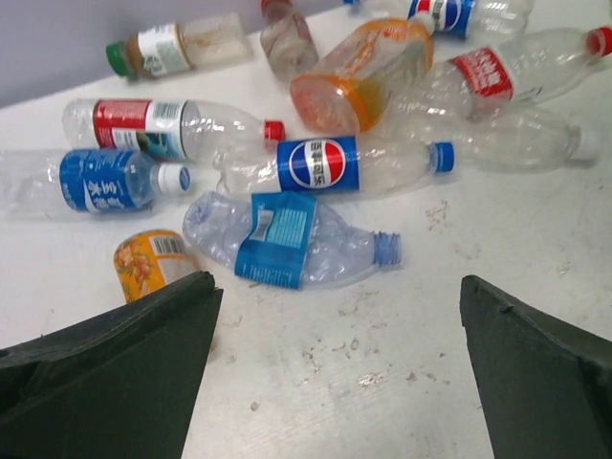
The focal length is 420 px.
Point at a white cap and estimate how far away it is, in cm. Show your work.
Location: (174, 174)
Endpoints: (158, 179), (190, 179)
Span in pixels = 190 - 158 = 32 px
Actual span ~ 3.1 cm
Depth = focal length * actual span / span in pixels = 420 * 3.1 / 32 = 40.7 cm
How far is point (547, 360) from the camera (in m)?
0.082
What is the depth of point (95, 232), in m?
0.438
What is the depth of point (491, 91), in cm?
43.1
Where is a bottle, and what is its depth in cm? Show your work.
Location: (289, 48)
Endpoints: (262, 46), (308, 29)
Span in pixels = sqrt((308 - 262)**2 + (46 - 29)**2) = 49 px
Actual span ~ 5.9 cm
Depth = focal length * actual span / span in pixels = 420 * 5.9 / 49 = 50.6 cm
